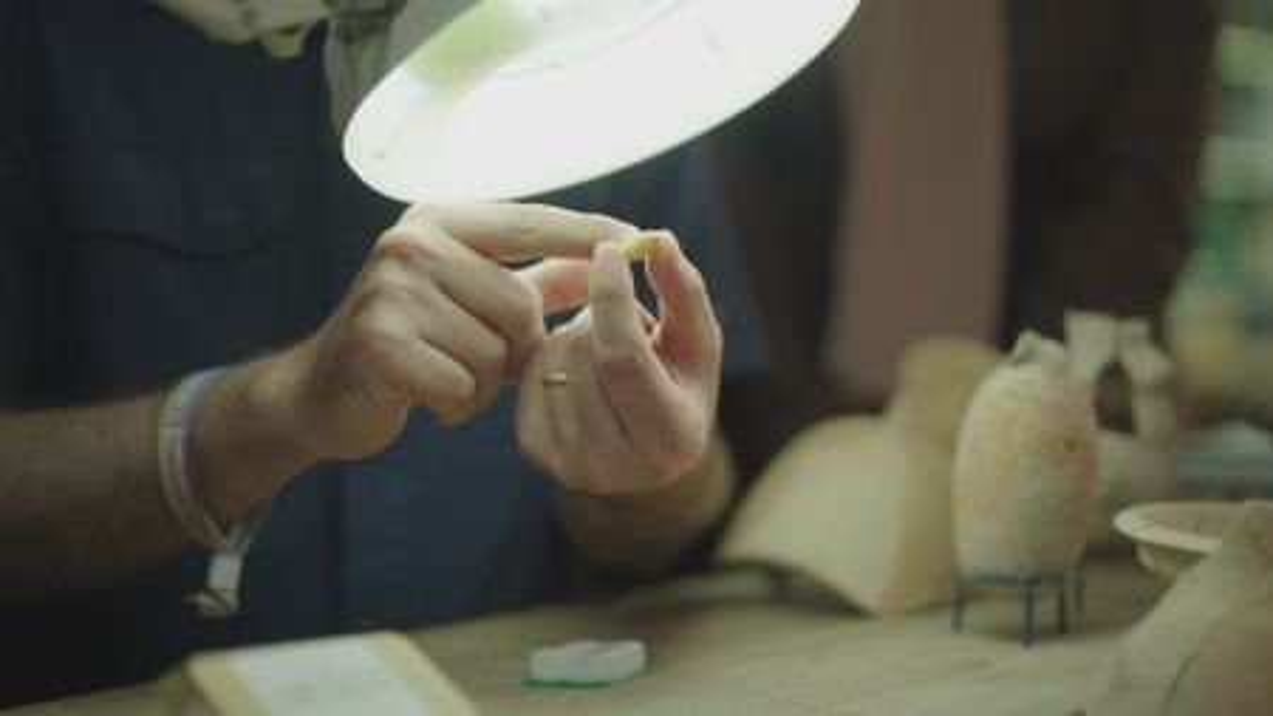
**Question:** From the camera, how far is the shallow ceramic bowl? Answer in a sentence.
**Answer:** Seen from the camera, the shallow ceramic bowl lies at a depth of 1.77 m.

